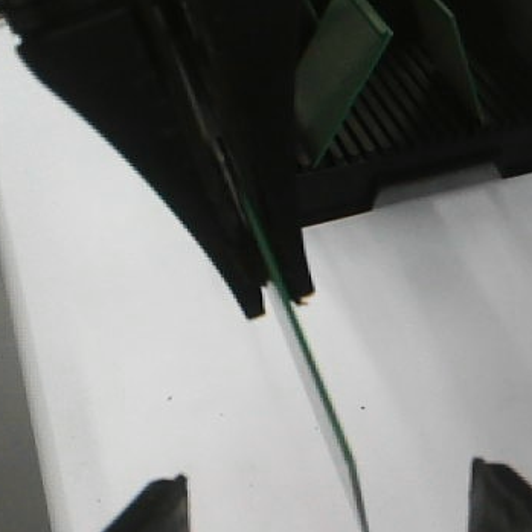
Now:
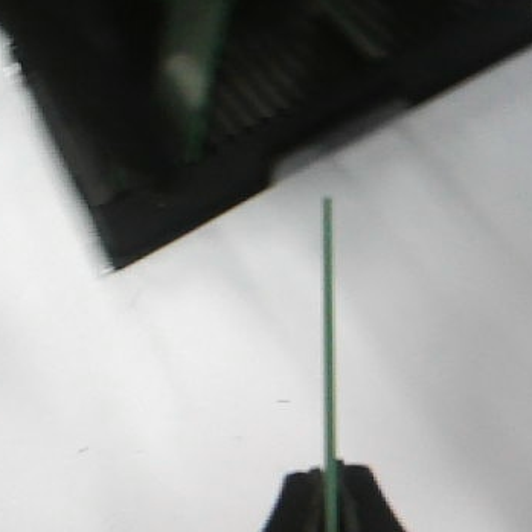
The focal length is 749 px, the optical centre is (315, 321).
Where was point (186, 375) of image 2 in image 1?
[274, 358]
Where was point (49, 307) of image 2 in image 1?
[154, 260]
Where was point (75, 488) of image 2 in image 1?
[152, 432]
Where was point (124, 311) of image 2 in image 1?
[224, 284]
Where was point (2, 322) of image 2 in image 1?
[106, 261]
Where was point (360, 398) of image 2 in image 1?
[431, 424]
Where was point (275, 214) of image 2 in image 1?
[373, 236]
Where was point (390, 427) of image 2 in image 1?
[455, 457]
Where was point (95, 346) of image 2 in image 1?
[192, 308]
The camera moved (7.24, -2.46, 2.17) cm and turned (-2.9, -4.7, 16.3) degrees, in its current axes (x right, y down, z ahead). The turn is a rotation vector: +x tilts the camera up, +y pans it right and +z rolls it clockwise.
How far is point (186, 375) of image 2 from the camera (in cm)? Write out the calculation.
In image 1: (274, 358)
Lens distortion: small
Corrected for the turn = (274, 358) rotated by (2.9, 4.7, -16.3) degrees = (341, 322)
Disparity in x = 341 - 186 = 155 px
Pixels from centre = 341 - 315 = 26 px
Depth = (focal length · move right - pixels from centre · move ahead) / disparity = (749 · 7.24 - 26 · 2.17) / 155 = (5422.76 - 56.42) / 155 = 5366.34 / 155 = 34.6 cm
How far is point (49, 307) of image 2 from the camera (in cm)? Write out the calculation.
In image 1: (154, 260)
Lens distortion: small
Corrected for the turn = (154, 260) rotated by (2.9, 4.7, -16.3) degrees = (200, 262)
Disparity in x = 200 - 49 = 151 px
Pixels from centre = 200 - 315 = -115 px
Depth = (focal length · move right - pixels from centre · move ahead) / disparity = (749 · 7.24 - (-115) · 2.17) / 151 = (5422.76 - (-249.55)) / 151 = 5672.31 / 151 = 37.6 cm
